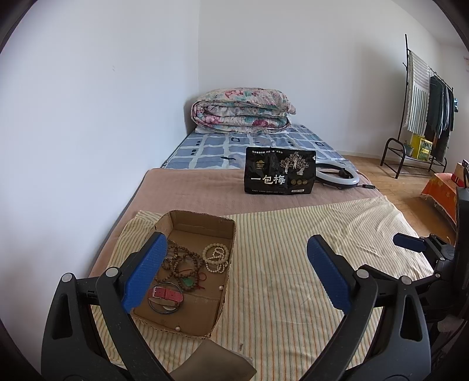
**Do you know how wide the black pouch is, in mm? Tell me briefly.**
Somewhere near 150 mm.

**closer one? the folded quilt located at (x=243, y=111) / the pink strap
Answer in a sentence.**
The pink strap is closer.

